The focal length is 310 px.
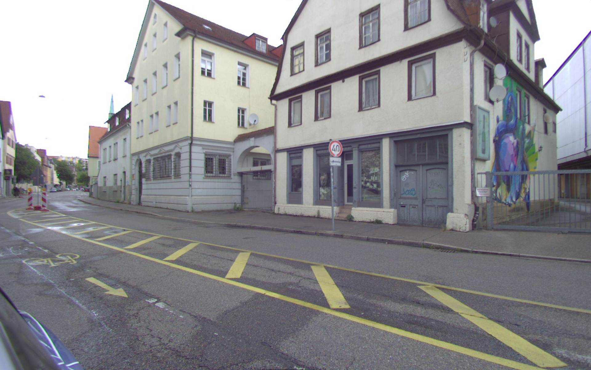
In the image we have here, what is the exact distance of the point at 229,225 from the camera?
13.5 meters

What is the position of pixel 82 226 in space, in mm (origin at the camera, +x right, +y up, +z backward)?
(-8583, -1701, -12621)

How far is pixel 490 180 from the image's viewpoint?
10633 mm

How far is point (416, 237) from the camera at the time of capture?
9277mm

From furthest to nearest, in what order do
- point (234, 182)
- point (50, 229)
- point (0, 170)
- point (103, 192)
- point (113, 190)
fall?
point (0, 170) > point (103, 192) > point (113, 190) > point (234, 182) > point (50, 229)

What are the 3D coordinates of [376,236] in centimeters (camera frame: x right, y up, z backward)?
(272, -162, -973)

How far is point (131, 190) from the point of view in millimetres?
27684

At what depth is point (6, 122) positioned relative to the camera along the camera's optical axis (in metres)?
45.9

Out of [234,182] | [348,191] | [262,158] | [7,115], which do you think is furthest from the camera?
[7,115]

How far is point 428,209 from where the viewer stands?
456 inches

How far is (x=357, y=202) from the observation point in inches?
538

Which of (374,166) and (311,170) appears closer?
(374,166)

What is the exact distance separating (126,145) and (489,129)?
28535mm

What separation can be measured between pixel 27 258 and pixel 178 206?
1310 cm

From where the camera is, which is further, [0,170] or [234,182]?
[0,170]

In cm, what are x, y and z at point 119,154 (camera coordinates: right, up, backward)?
(-1717, 291, -3083)

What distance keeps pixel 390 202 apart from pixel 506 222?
503 centimetres

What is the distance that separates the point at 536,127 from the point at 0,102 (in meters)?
66.6

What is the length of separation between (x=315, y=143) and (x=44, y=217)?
50.8 ft

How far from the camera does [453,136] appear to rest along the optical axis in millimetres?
10764

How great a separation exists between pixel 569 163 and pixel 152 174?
48.8 m

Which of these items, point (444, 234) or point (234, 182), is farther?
point (234, 182)

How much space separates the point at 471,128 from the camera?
10.8 meters
